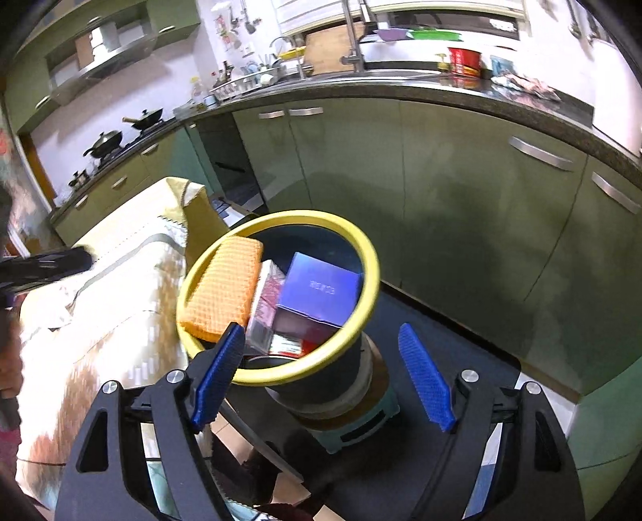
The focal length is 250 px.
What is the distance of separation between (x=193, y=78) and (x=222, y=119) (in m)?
1.379

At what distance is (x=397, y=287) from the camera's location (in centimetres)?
90.9

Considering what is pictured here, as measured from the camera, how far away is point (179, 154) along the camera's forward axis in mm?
1515

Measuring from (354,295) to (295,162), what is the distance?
71.8 centimetres

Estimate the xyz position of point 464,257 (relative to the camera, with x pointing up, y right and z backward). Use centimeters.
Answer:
(1.9, 38.6, -57.2)

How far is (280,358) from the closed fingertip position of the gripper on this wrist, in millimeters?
150

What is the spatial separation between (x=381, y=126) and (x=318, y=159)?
28.5 cm

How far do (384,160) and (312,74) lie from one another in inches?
34.31

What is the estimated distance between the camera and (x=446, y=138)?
405 mm

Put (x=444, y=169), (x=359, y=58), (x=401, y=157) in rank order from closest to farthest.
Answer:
(x=444, y=169) < (x=401, y=157) < (x=359, y=58)

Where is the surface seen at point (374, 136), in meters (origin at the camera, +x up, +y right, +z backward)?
(0.314, 0.137, -0.534)

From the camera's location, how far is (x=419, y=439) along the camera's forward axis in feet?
1.913

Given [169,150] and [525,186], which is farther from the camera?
[169,150]

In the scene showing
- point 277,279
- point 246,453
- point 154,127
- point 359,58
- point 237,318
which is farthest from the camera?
point 154,127

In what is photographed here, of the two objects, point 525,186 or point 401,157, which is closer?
point 525,186

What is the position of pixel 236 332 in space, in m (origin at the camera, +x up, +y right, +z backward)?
(-0.030, -0.036, -0.103)

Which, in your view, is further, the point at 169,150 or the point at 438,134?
the point at 169,150

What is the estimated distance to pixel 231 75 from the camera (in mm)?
1328

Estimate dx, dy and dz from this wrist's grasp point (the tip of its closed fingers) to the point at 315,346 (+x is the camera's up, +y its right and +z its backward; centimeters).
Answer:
(-5.6, -0.4, -13.9)

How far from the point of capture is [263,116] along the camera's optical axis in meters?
0.747

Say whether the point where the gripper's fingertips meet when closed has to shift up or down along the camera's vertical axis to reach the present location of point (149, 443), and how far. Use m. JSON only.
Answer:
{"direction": "down", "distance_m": 0.092}

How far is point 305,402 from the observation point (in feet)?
1.227

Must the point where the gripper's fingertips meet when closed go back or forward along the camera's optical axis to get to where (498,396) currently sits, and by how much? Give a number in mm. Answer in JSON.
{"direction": "back", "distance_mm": 70}

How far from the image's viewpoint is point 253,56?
1.215 metres

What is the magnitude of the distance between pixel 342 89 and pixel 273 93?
0.302 meters

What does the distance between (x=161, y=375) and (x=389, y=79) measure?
26.44 inches

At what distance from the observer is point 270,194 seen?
3.820ft
